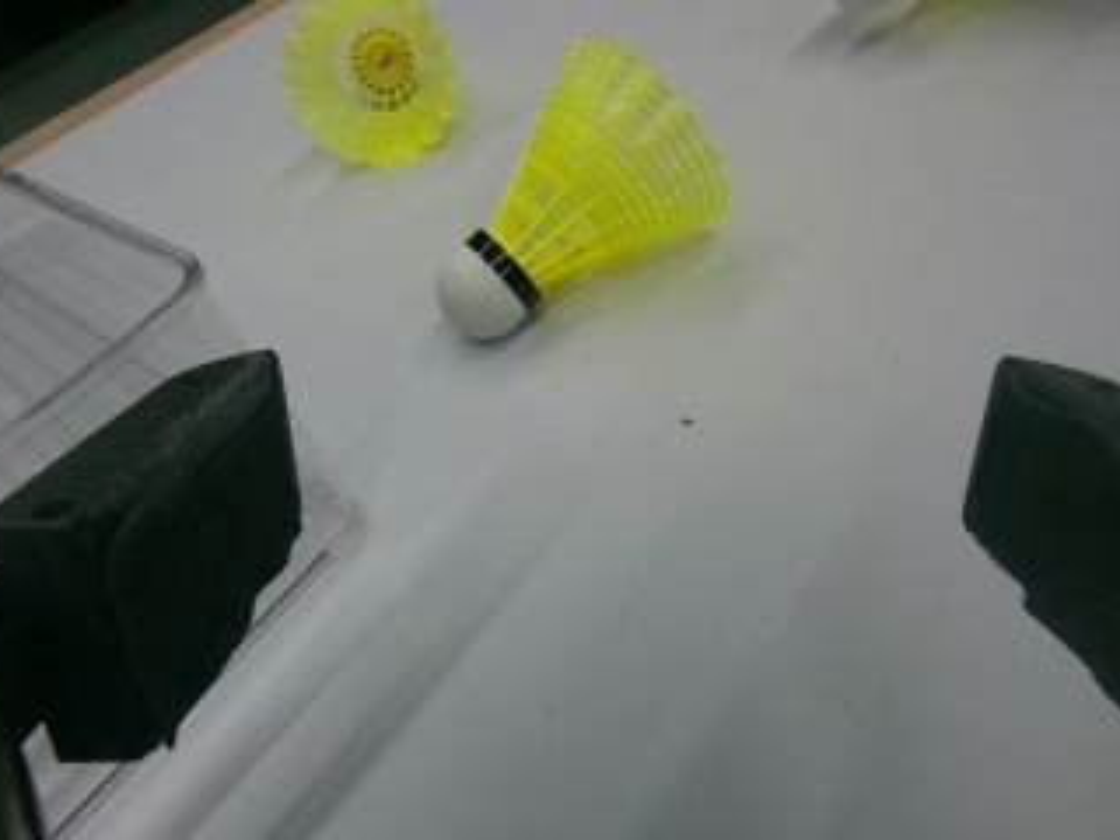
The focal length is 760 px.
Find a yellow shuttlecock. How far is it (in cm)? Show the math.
Pixel: (369, 64)
Opposite edges: (285, 84), (453, 84)
Size in the image = 453 - 285 = 168 px
Actual size ~ 6.3 cm
Depth = focal length * actual size / size in the image = 760 * 6.3 / 168 = 28.5 cm
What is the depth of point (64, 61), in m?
1.510
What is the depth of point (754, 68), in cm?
29.5
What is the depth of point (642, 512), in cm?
17.4
